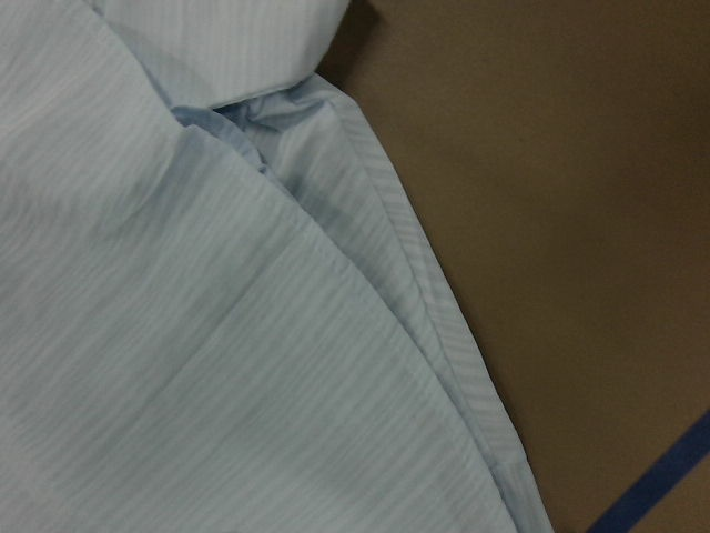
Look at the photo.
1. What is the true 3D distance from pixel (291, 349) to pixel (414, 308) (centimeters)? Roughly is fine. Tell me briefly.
Between pixel (291, 349) and pixel (414, 308), the distance is 5 centimeters.
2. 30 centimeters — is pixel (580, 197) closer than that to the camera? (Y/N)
Y.
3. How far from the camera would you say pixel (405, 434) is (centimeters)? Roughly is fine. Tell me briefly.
Along the camera's viewing axis, pixel (405, 434) is 19 centimeters out.
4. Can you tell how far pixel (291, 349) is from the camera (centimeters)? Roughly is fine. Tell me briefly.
From the lens, pixel (291, 349) is about 19 centimeters away.
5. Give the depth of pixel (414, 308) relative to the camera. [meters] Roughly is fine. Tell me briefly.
The distance from the camera to pixel (414, 308) is 0.19 meters.
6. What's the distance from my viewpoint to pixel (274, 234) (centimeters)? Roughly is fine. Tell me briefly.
The range from the camera to pixel (274, 234) is 19 centimeters.
